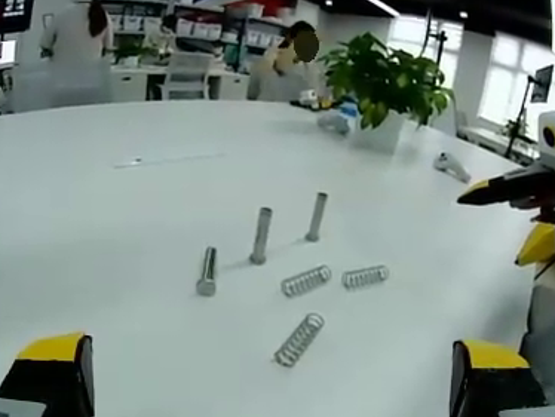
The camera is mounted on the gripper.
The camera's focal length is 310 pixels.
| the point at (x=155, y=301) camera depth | 0.237 m |
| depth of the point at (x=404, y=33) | 5.140 m |
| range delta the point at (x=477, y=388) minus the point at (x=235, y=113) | -0.941 m |
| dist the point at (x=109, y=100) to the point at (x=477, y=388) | 1.370 m |
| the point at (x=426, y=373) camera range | 0.206 m |
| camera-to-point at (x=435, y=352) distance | 0.226 m |
